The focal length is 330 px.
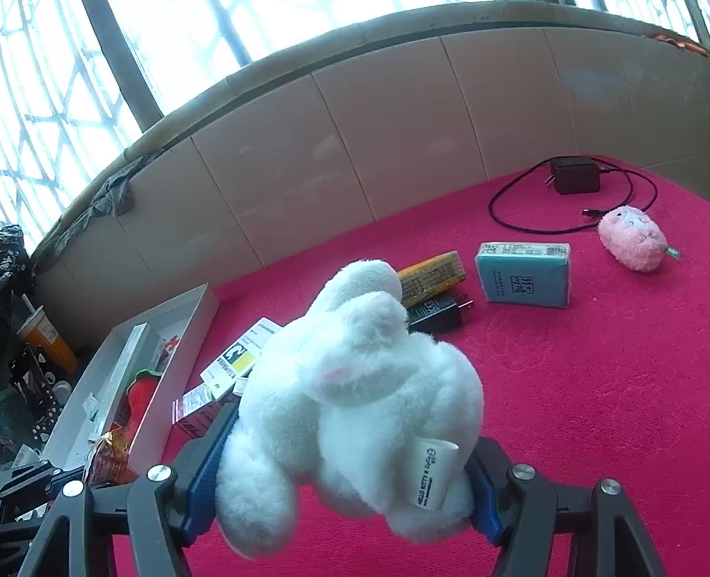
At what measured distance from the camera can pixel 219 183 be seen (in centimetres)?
45.4

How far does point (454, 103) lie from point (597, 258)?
30.9cm

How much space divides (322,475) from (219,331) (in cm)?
37.4

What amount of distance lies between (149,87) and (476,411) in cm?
70.0

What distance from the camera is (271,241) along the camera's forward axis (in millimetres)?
511

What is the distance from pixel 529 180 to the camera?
432 mm

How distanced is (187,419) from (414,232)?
1.137ft

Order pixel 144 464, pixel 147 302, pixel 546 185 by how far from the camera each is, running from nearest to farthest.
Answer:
pixel 144 464 → pixel 546 185 → pixel 147 302

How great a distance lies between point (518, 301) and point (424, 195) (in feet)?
0.955

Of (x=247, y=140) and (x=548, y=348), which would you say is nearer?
(x=548, y=348)

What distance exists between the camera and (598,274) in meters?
0.237

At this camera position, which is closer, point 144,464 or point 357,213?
point 144,464

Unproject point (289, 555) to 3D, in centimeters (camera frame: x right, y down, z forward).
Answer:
(-3.9, 16.3, 14.9)

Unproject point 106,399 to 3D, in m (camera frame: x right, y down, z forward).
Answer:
(-0.281, 0.119, 0.275)

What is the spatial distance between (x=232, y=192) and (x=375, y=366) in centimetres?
46.7

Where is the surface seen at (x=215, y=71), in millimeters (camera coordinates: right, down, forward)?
(-282, -468, 533)

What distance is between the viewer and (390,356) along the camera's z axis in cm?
7.3

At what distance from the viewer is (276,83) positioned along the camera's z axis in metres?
0.415

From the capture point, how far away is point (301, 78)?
0.391 metres

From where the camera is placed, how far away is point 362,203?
1.617 feet

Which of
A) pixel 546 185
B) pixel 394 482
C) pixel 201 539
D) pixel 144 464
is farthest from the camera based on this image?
pixel 546 185

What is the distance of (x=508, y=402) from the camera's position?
0.187 m

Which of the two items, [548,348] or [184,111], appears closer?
[548,348]
